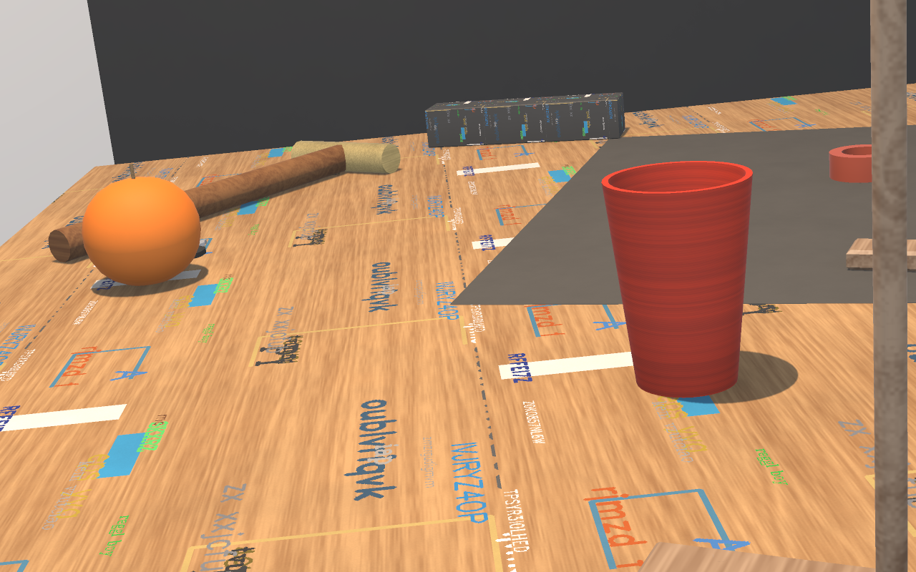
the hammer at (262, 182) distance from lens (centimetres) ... 113.2
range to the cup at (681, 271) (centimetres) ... 59.0
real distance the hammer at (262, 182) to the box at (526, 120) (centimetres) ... 28.2
